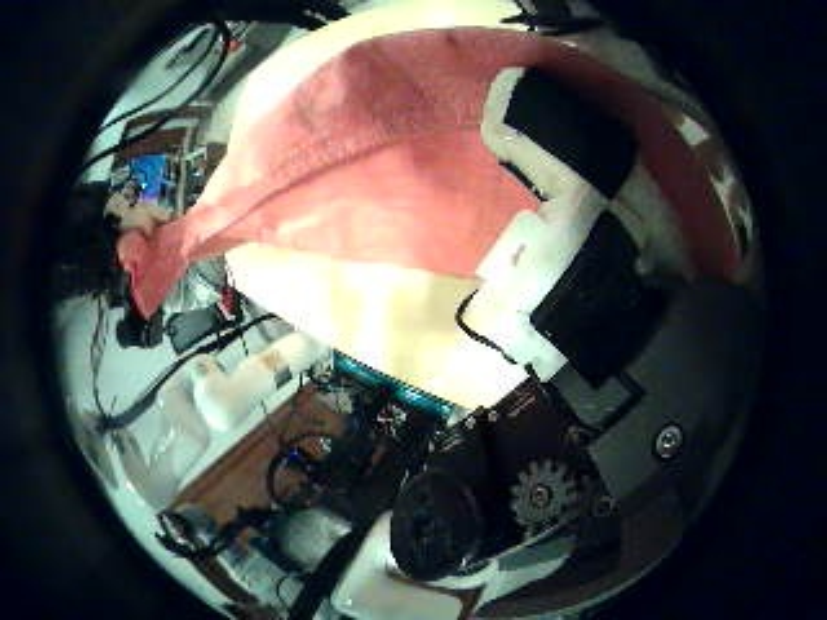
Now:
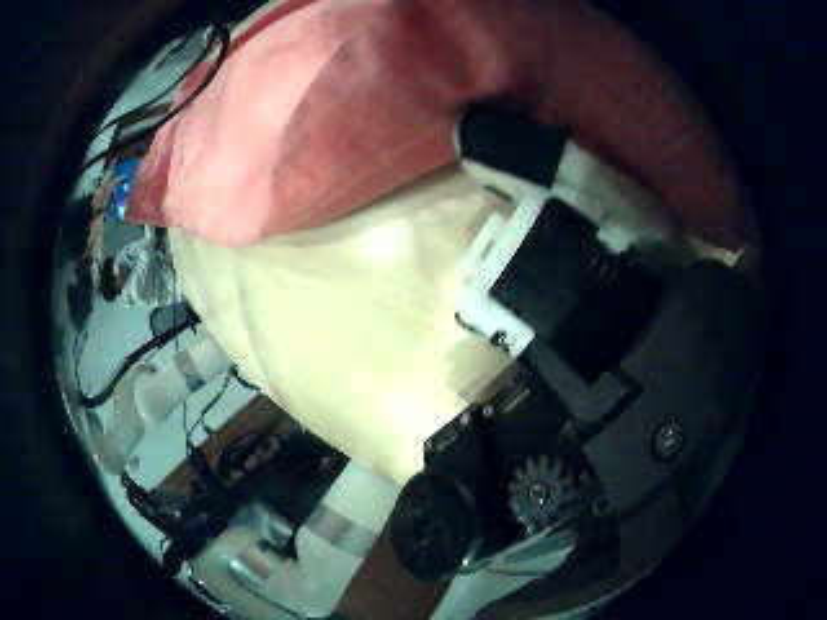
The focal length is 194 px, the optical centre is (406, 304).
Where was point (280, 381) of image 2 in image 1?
[441, 347]
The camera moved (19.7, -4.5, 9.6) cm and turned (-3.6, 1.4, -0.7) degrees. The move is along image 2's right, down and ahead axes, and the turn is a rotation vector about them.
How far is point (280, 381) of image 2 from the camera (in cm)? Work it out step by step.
Match in image 1: (441, 347)
Lens distortion: too large to triangulate
Estimated depth ≈ 19.9 cm
